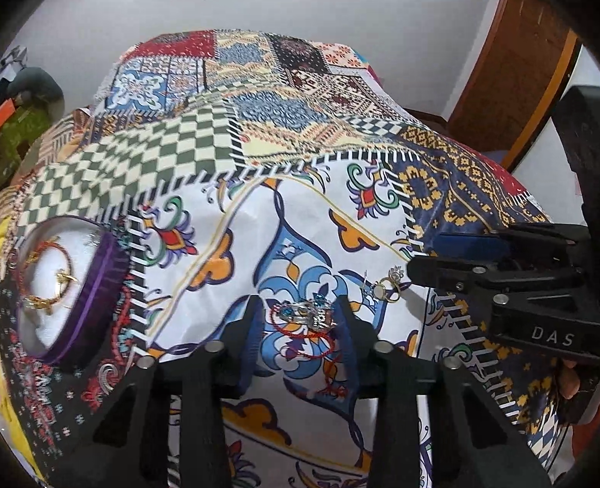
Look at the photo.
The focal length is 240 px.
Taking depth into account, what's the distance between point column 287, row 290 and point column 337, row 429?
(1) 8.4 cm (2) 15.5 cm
1

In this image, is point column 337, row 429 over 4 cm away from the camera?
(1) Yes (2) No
1

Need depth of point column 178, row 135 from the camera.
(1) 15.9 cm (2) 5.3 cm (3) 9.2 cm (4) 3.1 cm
1

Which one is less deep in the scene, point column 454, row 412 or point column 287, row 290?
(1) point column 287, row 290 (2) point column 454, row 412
2

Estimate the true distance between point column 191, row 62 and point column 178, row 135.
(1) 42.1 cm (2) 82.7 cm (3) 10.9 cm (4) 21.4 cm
1

